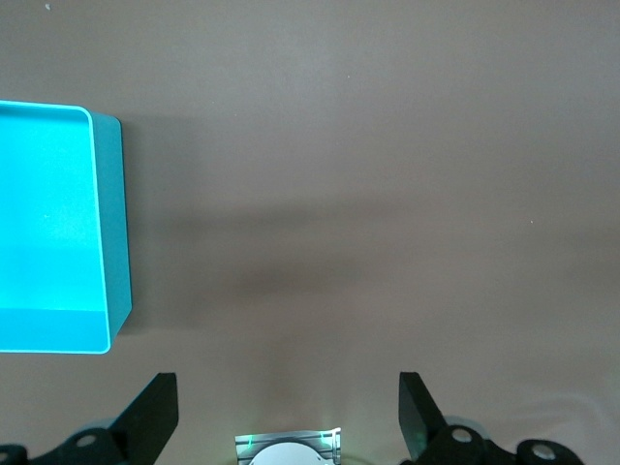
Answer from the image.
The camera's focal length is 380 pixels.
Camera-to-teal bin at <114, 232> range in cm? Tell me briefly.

Estimated at 45.9 cm.

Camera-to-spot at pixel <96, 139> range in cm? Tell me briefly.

Maybe 39.6 cm.

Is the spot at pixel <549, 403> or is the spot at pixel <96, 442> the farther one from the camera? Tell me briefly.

The spot at pixel <549, 403> is more distant.

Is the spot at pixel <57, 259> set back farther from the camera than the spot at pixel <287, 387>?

no

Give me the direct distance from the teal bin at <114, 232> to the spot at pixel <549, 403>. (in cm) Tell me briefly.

Looks like 75.4 cm.

